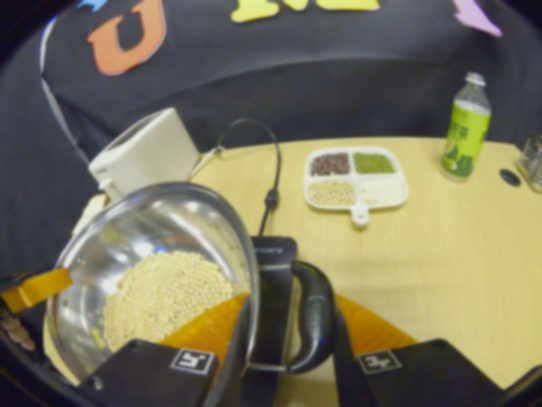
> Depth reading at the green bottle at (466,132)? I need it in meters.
The range from the camera to the green bottle at (466,132) is 0.222 m.
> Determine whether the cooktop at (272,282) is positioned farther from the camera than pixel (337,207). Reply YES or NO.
NO.
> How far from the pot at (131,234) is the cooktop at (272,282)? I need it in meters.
The distance from the cooktop at (272,282) to the pot at (131,234) is 0.184 m.
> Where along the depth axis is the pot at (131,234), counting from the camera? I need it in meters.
From the viewpoint of this photo, the pot at (131,234) is 0.239 m away.
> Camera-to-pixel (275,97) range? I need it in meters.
Relative to the camera, pixel (275,97) sits at a depth of 0.523 m.
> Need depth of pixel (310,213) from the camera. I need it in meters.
The distance between the lens and pixel (310,213) is 0.325 m.
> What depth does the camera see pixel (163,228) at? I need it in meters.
The depth at pixel (163,228) is 0.240 m.
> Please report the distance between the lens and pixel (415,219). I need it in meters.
The camera sees pixel (415,219) at a depth of 0.267 m.
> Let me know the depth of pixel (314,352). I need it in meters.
Seen from the camera, pixel (314,352) lies at a depth of 0.083 m.
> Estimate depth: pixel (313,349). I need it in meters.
Measured from the camera, pixel (313,349) is 0.084 m away.
